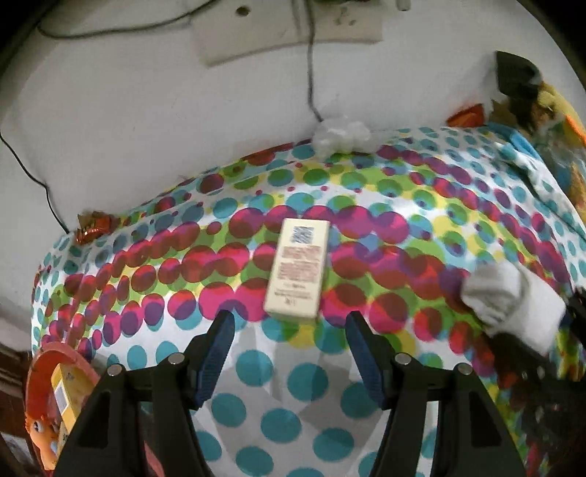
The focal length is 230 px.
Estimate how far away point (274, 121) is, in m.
0.20
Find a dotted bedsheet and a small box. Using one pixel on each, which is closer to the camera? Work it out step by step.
Dotted bedsheet: pixel (442, 201), depth ≈ 16.7 cm
Small box: pixel (293, 292), depth ≈ 11.9 cm
Depths: 11.9 < 16.7
Closer: small box
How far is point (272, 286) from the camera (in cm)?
12.3
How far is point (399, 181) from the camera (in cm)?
18.4
